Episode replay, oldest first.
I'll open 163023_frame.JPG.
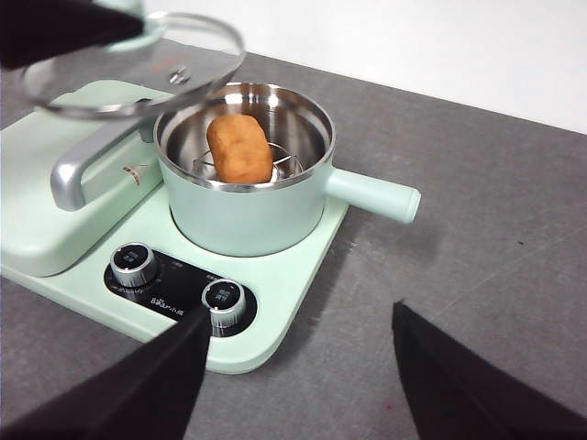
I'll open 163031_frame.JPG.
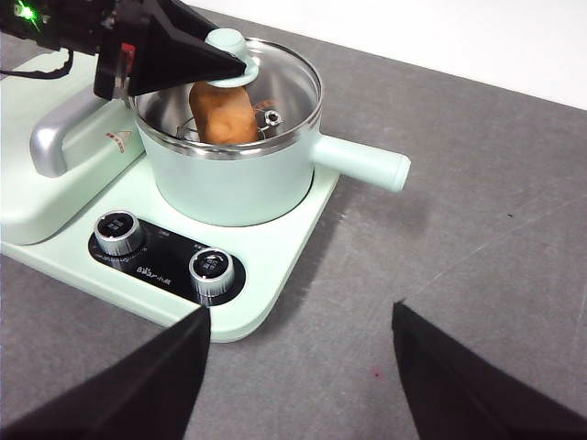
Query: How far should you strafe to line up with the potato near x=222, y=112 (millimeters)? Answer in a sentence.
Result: Taken left-right from the claw, the potato near x=222, y=112 is located 66 millimetres left.
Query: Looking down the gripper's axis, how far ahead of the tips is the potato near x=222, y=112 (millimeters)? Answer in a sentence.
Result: The along-axis distance from the fingertips to the potato near x=222, y=112 works out to 249 millimetres.
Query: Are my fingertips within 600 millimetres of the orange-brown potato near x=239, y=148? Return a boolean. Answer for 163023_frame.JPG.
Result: true
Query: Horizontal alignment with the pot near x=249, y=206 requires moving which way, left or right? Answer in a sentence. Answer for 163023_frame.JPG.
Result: Aligning the TCP with the pot near x=249, y=206 requires a shift to the left.
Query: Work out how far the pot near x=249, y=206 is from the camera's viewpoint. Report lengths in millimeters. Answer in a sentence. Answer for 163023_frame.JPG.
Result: Seen from the camera, the pot near x=249, y=206 lies at a depth of 334 millimetres.
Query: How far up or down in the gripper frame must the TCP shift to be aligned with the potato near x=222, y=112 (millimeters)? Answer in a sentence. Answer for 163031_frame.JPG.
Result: The end-effector-frame vertical offset from the gripper line to the potato near x=222, y=112 comes out to 30 millimetres up.
